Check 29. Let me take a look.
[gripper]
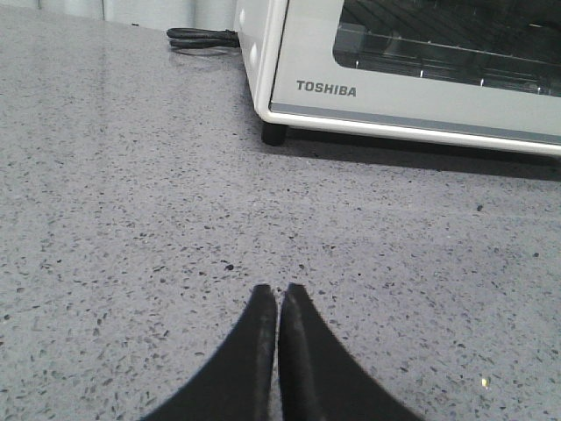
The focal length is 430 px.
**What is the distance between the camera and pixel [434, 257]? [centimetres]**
23.4 cm

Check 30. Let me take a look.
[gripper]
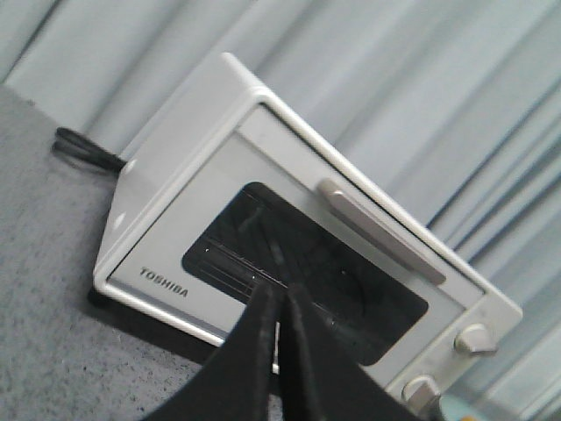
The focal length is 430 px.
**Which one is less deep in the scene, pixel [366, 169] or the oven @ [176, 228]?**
the oven @ [176, 228]

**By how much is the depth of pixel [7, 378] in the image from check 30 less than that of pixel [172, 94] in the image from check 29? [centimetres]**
13.2 cm

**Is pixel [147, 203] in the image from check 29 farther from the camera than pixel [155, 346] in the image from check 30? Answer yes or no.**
no

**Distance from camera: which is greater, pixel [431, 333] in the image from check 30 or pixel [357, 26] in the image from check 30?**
pixel [357, 26] in the image from check 30

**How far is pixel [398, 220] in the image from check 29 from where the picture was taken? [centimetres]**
25.9 cm

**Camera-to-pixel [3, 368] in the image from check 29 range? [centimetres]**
14.7 cm

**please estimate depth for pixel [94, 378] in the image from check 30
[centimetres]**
28.0 cm

